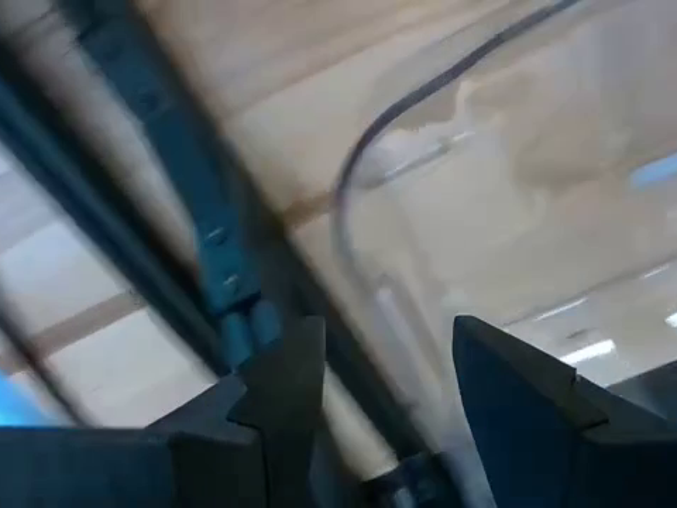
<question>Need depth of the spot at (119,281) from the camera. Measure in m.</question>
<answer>It's about 0.234m away.</answer>
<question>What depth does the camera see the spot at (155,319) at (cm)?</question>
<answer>Depth: 24.6cm.</answer>
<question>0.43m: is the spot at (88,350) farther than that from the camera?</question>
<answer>no</answer>
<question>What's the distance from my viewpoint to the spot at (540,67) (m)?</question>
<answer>Approximately 0.188m.</answer>
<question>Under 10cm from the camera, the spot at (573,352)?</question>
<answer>no</answer>
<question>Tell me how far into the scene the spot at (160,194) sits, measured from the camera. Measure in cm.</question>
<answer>Estimated at 20.4cm.</answer>
